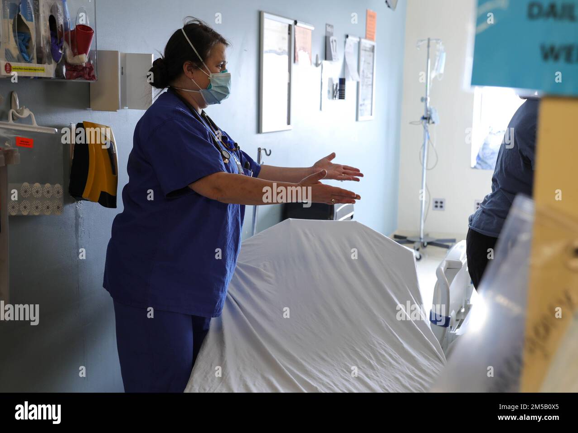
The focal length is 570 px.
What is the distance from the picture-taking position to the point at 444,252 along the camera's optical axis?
5259 millimetres

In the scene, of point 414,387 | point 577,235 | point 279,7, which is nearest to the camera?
point 577,235

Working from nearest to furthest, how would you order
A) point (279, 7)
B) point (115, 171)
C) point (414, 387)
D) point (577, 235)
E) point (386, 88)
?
point (577, 235), point (414, 387), point (115, 171), point (279, 7), point (386, 88)

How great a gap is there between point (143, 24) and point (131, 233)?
88cm

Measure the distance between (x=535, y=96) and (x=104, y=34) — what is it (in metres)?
1.38

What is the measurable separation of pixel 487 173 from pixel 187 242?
4.48 m

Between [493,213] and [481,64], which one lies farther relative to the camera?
[493,213]

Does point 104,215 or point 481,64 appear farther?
point 104,215

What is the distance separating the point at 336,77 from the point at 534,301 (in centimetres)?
360

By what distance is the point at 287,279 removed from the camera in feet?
6.74

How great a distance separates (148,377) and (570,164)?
4.45 feet

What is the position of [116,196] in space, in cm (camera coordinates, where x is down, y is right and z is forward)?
(-7, -60, 200)

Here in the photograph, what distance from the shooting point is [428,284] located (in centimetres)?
439

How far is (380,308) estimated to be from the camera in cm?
193

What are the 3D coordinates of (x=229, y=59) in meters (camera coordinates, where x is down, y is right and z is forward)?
(-0.72, -0.27, 2.62)

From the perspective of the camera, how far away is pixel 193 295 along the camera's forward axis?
1.58 meters

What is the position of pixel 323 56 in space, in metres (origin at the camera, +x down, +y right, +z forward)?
(-1.03, 0.22, 3.69)

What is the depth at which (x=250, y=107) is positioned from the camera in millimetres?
2882

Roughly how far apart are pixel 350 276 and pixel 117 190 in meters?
0.88

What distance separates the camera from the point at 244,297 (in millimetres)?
1934

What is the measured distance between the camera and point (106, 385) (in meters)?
2.10

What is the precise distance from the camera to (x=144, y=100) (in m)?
1.95
